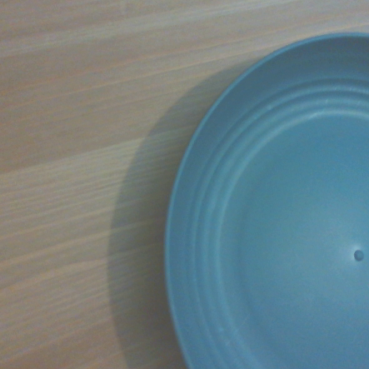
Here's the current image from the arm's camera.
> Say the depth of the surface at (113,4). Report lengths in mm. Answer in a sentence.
I'd estimate 234 millimetres.
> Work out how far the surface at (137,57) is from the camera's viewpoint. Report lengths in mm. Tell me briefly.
About 231 millimetres.
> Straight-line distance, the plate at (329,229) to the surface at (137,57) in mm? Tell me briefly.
Approximately 117 millimetres.
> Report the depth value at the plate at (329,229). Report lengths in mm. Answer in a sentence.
The plate at (329,229) sits about 229 millimetres away.
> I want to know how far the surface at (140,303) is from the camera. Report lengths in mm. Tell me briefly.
Roughly 210 millimetres.
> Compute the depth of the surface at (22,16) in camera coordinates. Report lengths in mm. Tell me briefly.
223 millimetres.
